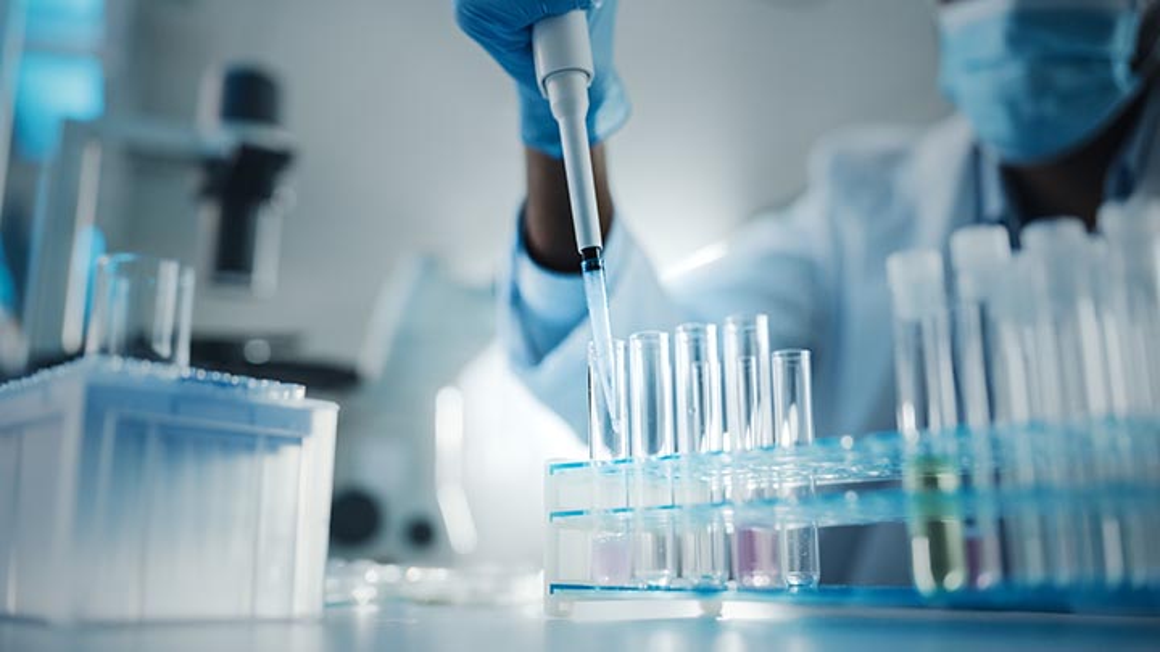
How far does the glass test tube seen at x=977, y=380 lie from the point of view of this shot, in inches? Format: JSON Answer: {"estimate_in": 19}
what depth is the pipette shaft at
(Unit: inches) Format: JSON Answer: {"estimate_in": 22}
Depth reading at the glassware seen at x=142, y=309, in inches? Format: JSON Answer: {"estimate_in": 22}
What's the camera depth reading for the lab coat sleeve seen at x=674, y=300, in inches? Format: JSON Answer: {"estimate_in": 34}
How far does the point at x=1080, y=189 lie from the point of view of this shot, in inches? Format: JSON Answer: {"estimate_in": 33}
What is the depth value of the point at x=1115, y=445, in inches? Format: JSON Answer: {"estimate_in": 17}
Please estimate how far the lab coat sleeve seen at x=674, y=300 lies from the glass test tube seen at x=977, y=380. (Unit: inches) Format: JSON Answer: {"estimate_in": 15}
